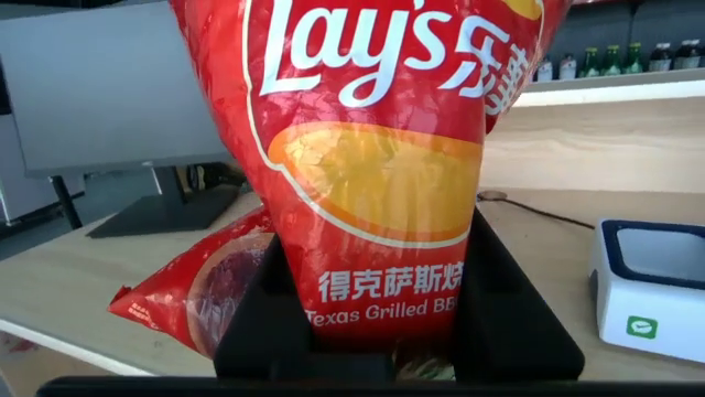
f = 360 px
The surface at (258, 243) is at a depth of 10 centimetres.
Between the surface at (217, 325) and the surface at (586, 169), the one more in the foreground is the surface at (217, 325).
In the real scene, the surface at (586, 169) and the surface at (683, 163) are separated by 12 centimetres, point to point.
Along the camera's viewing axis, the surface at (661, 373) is 31 centimetres out.
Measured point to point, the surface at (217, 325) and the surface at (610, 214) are 63 centimetres apart.
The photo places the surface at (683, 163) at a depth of 53 centimetres.
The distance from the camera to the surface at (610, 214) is 55 centimetres.
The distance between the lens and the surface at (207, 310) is 9 centimetres.
